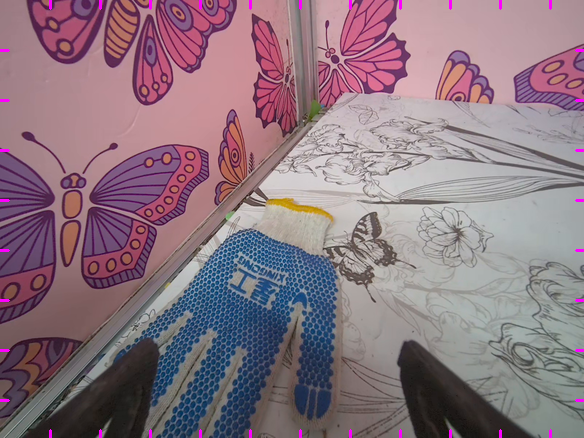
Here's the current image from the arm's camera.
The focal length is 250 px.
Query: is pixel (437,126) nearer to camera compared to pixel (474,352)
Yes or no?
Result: no
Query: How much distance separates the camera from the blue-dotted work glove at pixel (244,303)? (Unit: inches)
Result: 7.6 in
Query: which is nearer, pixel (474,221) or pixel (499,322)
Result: pixel (499,322)
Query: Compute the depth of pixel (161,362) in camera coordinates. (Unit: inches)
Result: 6.8 in
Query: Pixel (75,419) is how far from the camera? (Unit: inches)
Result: 2.3 in
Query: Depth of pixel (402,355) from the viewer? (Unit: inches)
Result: 3.8 in
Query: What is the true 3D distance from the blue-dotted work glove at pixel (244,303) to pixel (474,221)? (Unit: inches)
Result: 8.4 in
